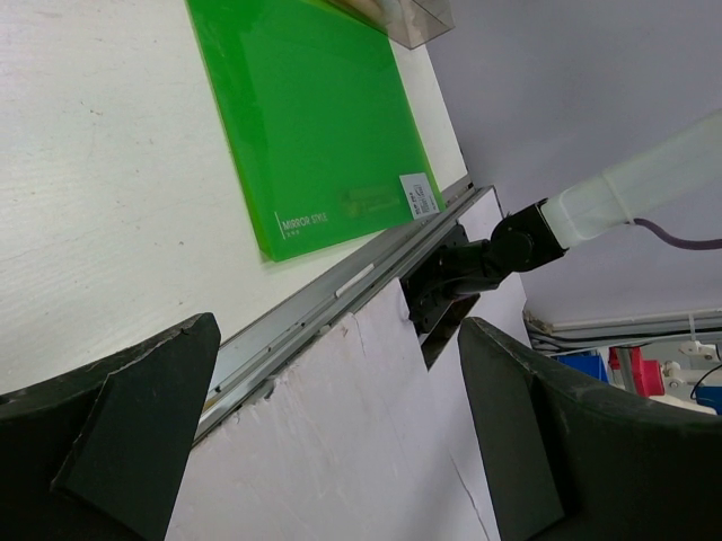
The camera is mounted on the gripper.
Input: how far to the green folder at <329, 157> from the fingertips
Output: 292 mm.
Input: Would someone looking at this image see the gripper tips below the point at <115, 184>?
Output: Yes.
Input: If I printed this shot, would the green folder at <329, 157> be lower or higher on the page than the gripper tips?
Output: Higher.
